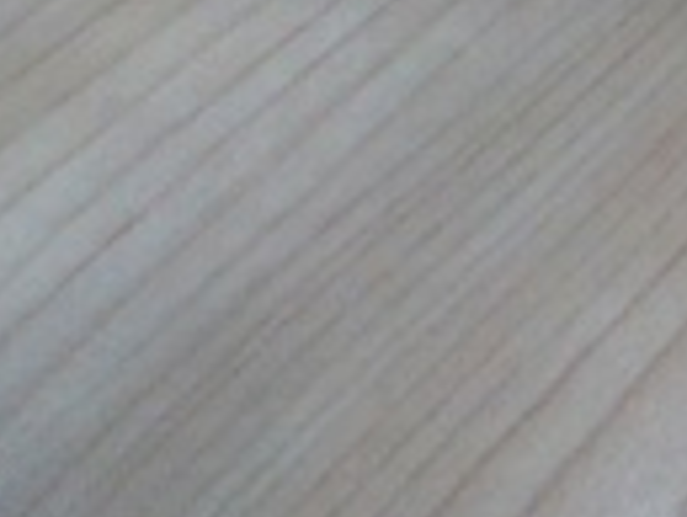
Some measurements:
Camera distance of the counter at (290, 258)? Round it.
Answer:
That's 11 centimeters.
Depth estimate for the surface at (338, 471), please. Round it.
Answer:
About 10 centimeters.
Guess how far the surface at (652, 34) is from the lens. Round it.
Answer:
13 centimeters.
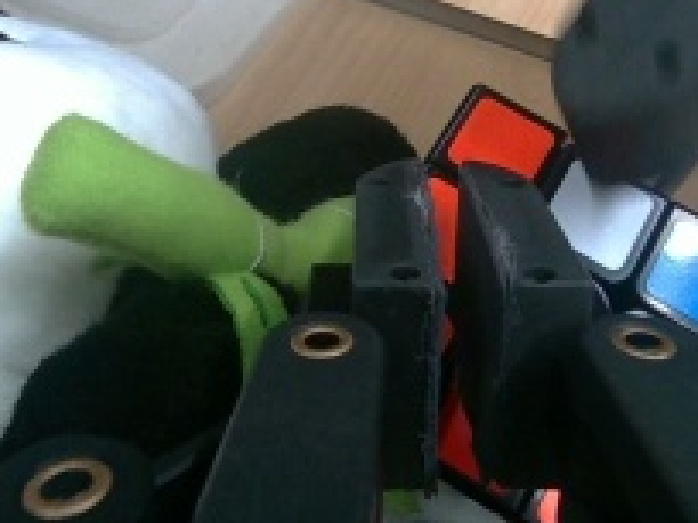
Camera distance of the green stalk at (141, 203)? Round it.
Answer:
That's 10 centimeters.
Depth estimate for the colour-tiled puzzle cube at (600, 217), please. Round it.
Answer:
About 10 centimeters.
Guess how far the surface at (135, 323) is from the lens. Round it.
Answer:
11 centimeters.
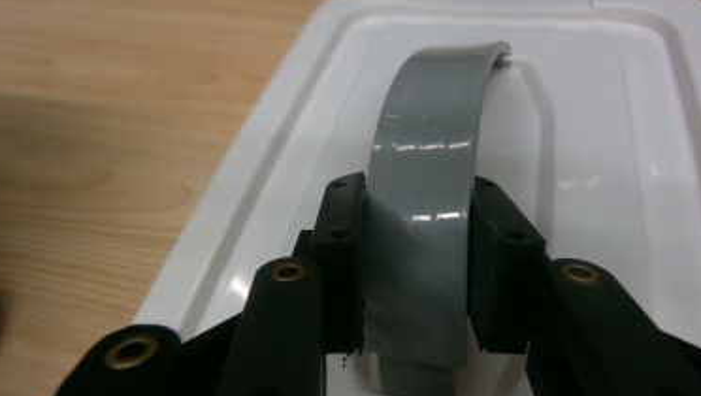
Camera distance of the surface at (219, 295)? Round it.
Answer:
That's 15 centimeters.
Depth estimate for the arched grey tape handle at (432, 125), please. Round it.
Answer:
About 9 centimeters.
Guess how far the surface at (321, 76) is from the lens. Round it.
Answer:
19 centimeters.
